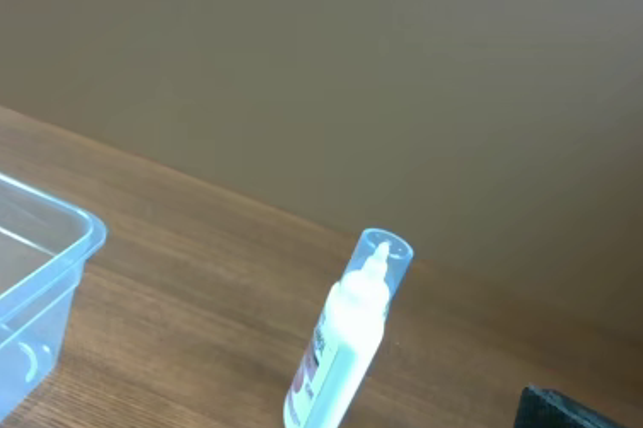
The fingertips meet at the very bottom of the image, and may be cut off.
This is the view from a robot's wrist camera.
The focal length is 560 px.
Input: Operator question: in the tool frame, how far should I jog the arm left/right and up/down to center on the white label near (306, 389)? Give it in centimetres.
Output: The in-plane displacement from the gripper axis to the white label near (306, 389) amounts to 2.3 centimetres to the right and 16.0 centimetres down.
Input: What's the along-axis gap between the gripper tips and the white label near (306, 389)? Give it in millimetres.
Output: The forward distance from the fingertips along the gripper's pointing direction to the white label near (306, 389) is 180 millimetres.
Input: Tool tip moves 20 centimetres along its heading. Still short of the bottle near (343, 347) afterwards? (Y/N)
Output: N
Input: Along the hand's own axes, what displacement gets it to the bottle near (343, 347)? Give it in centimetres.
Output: Measured from the fingertips in the tool frame, the bottle near (343, 347) lies 4.1 centimetres to the right, 12.0 centimetres down and 16.9 centimetres forward.
